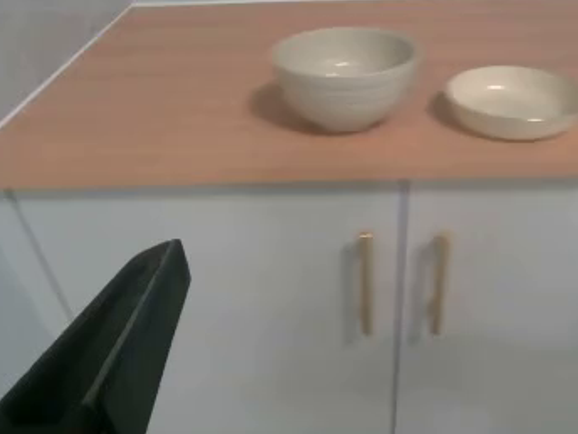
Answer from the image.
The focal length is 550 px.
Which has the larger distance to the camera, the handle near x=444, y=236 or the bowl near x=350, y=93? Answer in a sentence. Of the handle near x=444, y=236 and the bowl near x=350, y=93, the more remote from the camera is the handle.
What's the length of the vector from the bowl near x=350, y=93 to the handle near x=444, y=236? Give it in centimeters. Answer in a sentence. The actual distance between the bowl near x=350, y=93 and the handle near x=444, y=236 is close to 17.4 cm.
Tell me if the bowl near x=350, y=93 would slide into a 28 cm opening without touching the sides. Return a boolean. True
